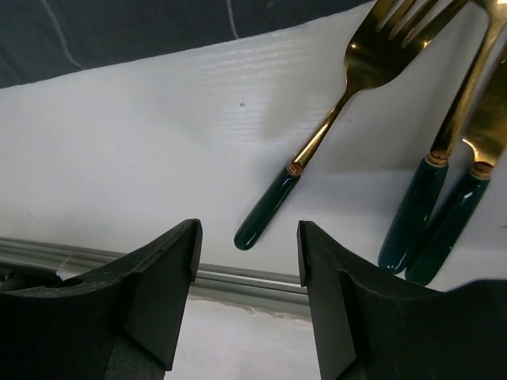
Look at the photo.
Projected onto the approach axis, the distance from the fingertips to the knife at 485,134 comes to 0.6 inches.
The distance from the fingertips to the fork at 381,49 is 3.7 inches.
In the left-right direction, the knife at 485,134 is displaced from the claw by 3.8 inches right.
